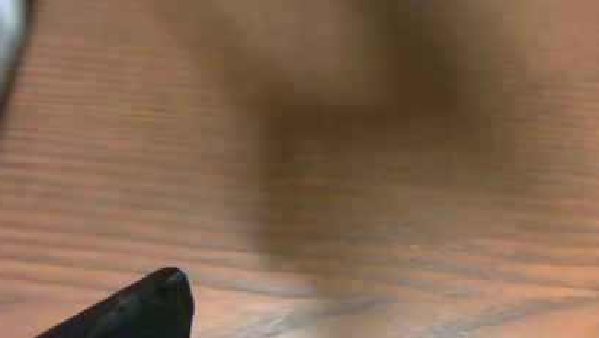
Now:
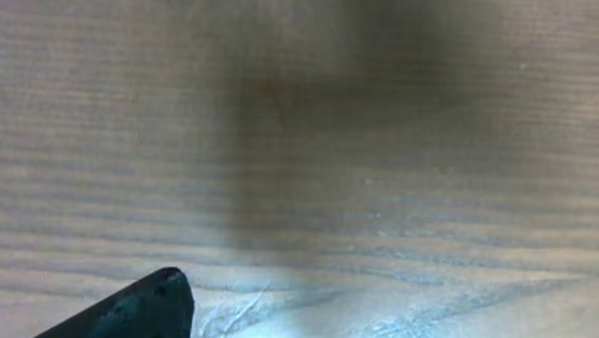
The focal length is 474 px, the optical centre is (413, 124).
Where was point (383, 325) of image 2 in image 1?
[415, 334]
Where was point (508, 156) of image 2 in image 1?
[532, 177]
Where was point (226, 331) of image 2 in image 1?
[268, 334]
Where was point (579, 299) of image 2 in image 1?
out of view
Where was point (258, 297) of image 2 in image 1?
[298, 303]
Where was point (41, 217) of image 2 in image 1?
[109, 222]
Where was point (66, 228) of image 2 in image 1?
[130, 232]
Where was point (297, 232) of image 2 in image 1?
[336, 243]
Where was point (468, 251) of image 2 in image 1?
[495, 266]
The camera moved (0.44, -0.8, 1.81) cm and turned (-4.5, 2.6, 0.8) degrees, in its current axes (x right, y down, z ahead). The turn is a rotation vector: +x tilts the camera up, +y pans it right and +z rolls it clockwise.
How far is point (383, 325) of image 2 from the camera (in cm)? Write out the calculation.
In image 1: (415, 334)
Lens distortion: small
Without the rotation = (415, 334) rotated by (4.5, -2.6, -0.8) degrees = (396, 291)
Shift in y = 291 - 325 = -34 px
Pixels from centre = 291 - 124 = 167 px
Depth = (focal length * move down - pixels from centre * move ahead) / shift = (474 * (-0.8) - 167 * 1.81) / (-34) = (-379.2 - 302.27) / (-34) = -681.47 / (-34) = 20.0 cm
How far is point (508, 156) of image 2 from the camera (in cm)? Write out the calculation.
In image 1: (532, 177)
Lens distortion: small
Without the rotation = (532, 177) rotated by (4.5, -2.6, -0.8) degrees = (509, 138)
Shift in y = 138 - 156 = -18 px
Pixels from centre = 138 - 124 = 14 px
Depth = (focal length * move down - pixels from centre * move ahead) / shift = (474 * (-0.8) - 14 * 1.81) / (-18) = (-379.2 - 25.34) / (-18) = -404.54 / (-18) = 22.5 cm
